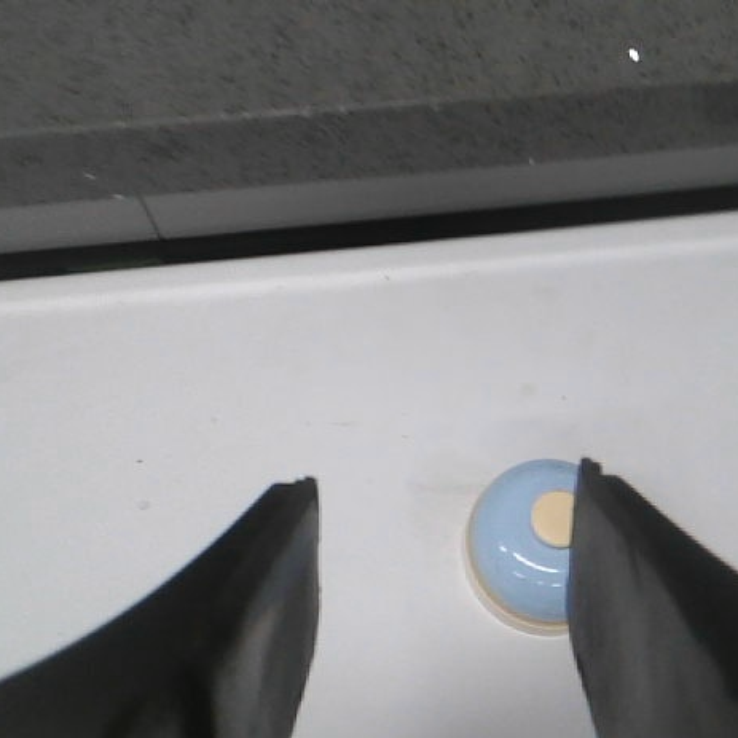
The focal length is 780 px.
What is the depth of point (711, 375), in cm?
34.2
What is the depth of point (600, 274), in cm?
36.8
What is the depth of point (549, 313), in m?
0.358
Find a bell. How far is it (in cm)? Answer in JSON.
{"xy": [523, 541], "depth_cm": 27.4}
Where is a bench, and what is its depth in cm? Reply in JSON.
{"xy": [171, 383], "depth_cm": 34.1}
